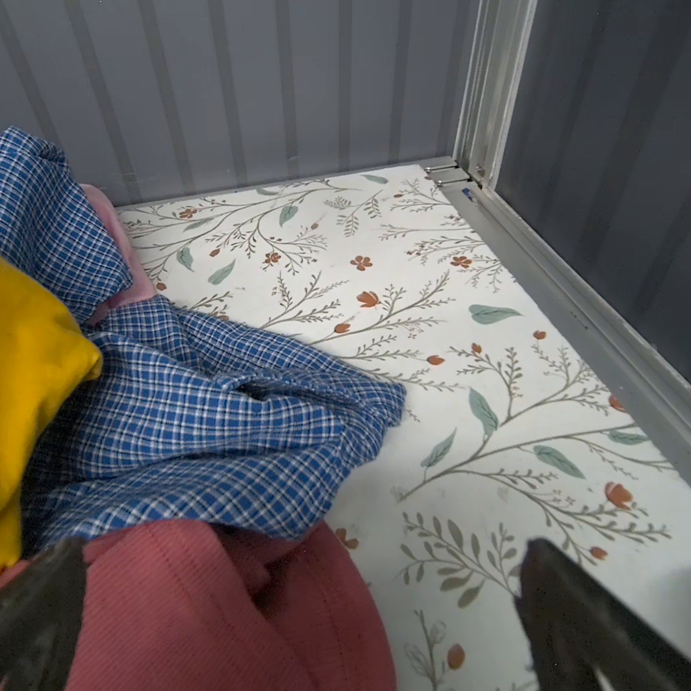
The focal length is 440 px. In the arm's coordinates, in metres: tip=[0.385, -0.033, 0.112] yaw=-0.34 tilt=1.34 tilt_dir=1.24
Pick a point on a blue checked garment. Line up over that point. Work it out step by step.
Blue checked garment: pixel (225, 426)
Where the gripper would land: (311, 667)
Offset right in the image: about -0.031 m
Offset up in the image: about 0.066 m
Image right, in the arm's axes = (cos(yaw), sin(yaw)) = (cos(-0.34), sin(-0.34)) = (0.943, -0.333)
Image up, in the arm's axes = (-sin(yaw), cos(yaw)) = (0.333, 0.943)
Move = offset right * image right + offset up * image up = -0.031 * (0.943, -0.333) + 0.066 * (0.333, 0.943) = (-0.007, 0.073) m
Goal = tip + move = (0.385, -0.033) + (-0.007, 0.073) = (0.378, 0.040) m
Distance to move = sqrt((-0.007)^2 + 0.073^2) = 0.073 m
Lined up before moving (within 0.02 m)? 0.073 >= 0.02, so no
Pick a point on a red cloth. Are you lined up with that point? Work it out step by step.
Red cloth: pixel (225, 618)
Where the gripper would land: (311, 667)
Offset right in the image: about -0.027 m
Offset up in the image: about 0.010 m
Image right, in the arm's axes = (cos(yaw), sin(yaw)) = (cos(-0.34), sin(-0.34)) = (0.943, -0.333)
Image up, in the arm's axes = (-sin(yaw), cos(yaw)) = (0.333, 0.943)
Move = offset right * image right + offset up * image up = -0.027 * (0.943, -0.333) + 0.010 * (0.333, 0.943) = (-0.022, 0.018) m
Goal = tip + move = (0.385, -0.033) + (-0.022, 0.018) = (0.363, -0.015) m
Distance to move = sqrt((-0.022)^2 + 0.018^2) = 0.028 m
Lined up (within 0.02 m)? 0.028 >= 0.02, so no
